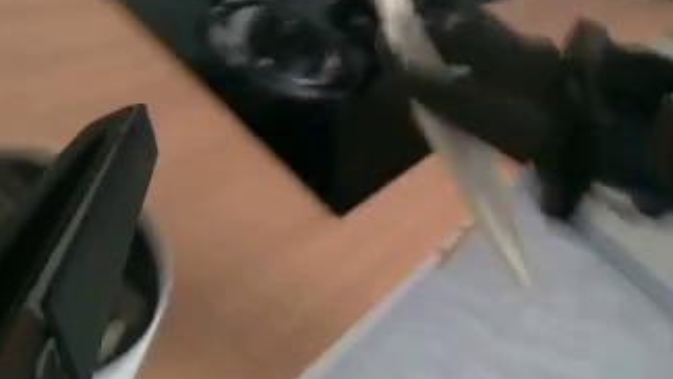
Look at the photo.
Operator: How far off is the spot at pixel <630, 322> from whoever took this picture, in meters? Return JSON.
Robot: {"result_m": 2.196}
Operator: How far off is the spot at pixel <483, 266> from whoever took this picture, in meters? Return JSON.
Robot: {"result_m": 1.992}
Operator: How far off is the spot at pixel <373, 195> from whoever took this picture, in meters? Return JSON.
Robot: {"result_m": 0.778}
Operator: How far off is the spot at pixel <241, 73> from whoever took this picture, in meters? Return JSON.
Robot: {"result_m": 0.819}
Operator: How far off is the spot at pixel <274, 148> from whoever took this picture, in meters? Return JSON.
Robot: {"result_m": 0.755}
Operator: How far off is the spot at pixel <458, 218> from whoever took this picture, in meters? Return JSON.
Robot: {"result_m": 0.825}
